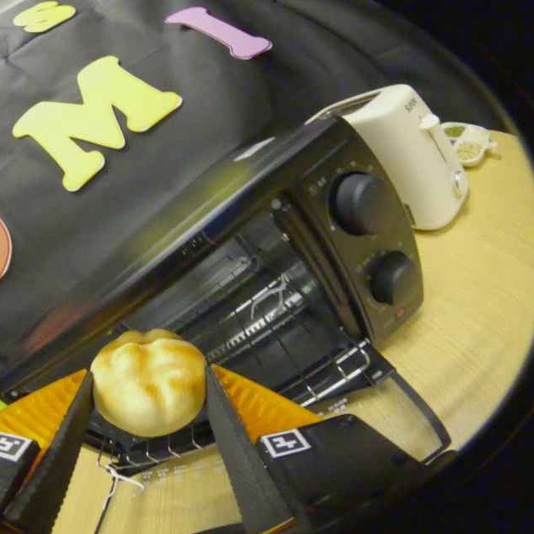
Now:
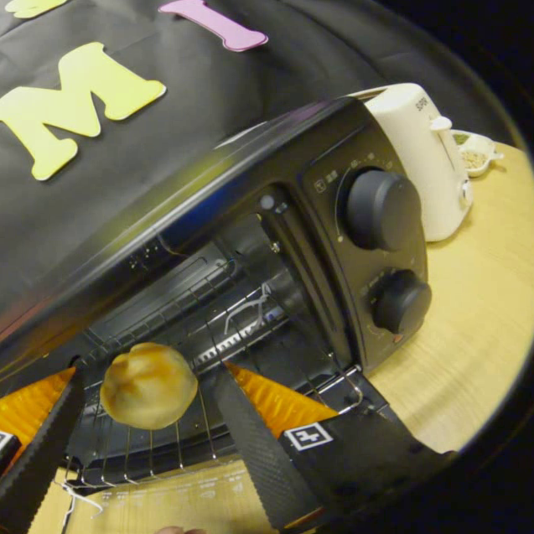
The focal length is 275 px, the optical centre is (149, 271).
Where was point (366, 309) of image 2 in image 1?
[364, 285]
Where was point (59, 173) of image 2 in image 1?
[89, 184]
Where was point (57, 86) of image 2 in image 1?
[79, 101]
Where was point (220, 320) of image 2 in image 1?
[246, 308]
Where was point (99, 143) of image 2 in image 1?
[124, 154]
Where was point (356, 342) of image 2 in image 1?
[362, 316]
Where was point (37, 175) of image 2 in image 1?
[68, 186]
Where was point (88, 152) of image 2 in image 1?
[114, 163]
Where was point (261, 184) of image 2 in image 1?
[270, 191]
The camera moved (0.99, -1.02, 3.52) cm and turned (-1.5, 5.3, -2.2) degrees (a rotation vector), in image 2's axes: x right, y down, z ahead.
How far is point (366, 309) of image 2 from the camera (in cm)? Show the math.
In image 1: (364, 285)
Lens distortion: too large to triangulate
Depth ≈ 9.9 cm
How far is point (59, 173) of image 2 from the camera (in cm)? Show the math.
In image 1: (89, 184)
Lens distortion: too large to triangulate
Depth ≈ 49.6 cm
